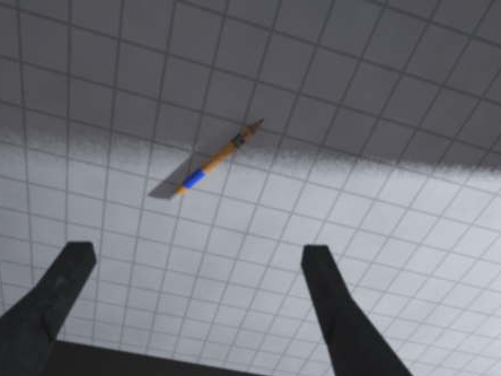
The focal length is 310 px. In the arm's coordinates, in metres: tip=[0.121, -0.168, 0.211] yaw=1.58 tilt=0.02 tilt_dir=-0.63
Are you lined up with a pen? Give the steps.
Pen: at (213, 162)
Where the gripper would land: (213, 144)
Error right in the picture ≈ 0.000 m
Error up in the picture ≈ -0.011 m
Picture right, in the arm's axes = (cos(yaw), sin(yaw)) = (cos(1.58), sin(1.58)) = (-0.009, 1.000)
Picture up, in the arm's axes = (-sin(yaw), cos(yaw)) = (-1.000, -0.009)
Move = error right × picture right + error up × picture up = 0.000 × (-0.009, 1.000) + (-0.011) × (-1.000, -0.009) = (0.011, 0.000) m
New position = tip + move = (0.121, -0.168) + (0.011, 0.000) = (0.132, -0.168) m
Length of the move = √(0.011² + 0.000²) = 0.011 m
Lined up (within 0.02 m)? 0.011 < 0.02, so yes
